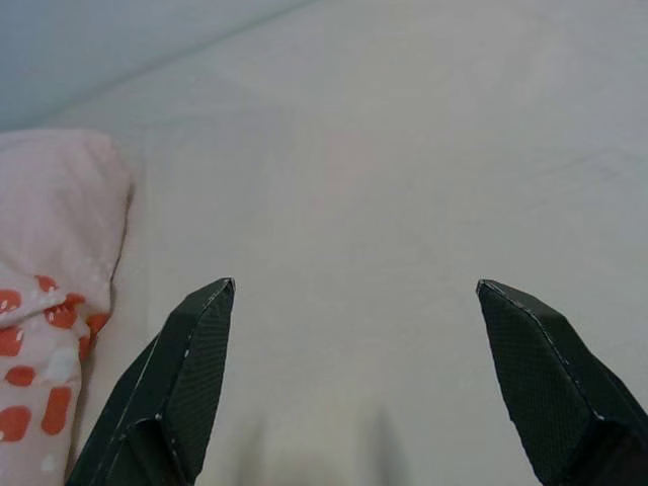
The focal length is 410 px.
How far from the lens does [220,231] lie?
38.5 cm

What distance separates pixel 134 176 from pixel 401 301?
347 mm

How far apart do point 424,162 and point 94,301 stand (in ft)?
1.007

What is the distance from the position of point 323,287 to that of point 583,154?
0.241 m

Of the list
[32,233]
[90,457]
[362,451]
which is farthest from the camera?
[32,233]

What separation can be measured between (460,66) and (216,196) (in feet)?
0.970

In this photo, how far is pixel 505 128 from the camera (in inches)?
14.67

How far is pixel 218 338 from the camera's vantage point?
9.7 cm

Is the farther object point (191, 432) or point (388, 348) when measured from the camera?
point (388, 348)

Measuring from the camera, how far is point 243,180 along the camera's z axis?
419 mm

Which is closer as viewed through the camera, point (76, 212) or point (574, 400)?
point (574, 400)

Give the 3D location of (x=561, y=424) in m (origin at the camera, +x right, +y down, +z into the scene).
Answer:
(0.043, 0.034, 0.074)

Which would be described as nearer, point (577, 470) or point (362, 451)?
point (577, 470)

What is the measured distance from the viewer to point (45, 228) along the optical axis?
0.347 metres

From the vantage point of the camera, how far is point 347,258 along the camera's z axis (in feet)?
1.079

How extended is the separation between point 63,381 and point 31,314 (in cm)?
5.2

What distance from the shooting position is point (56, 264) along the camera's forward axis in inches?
13.12

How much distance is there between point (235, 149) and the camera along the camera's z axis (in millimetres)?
456

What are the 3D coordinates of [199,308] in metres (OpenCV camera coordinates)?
(-0.027, 0.015, 0.089)

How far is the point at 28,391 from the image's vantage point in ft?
0.863

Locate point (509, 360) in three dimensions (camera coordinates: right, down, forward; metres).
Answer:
(0.043, 0.029, 0.096)

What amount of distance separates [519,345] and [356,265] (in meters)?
0.233

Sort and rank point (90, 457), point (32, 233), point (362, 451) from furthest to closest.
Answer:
point (32, 233)
point (362, 451)
point (90, 457)
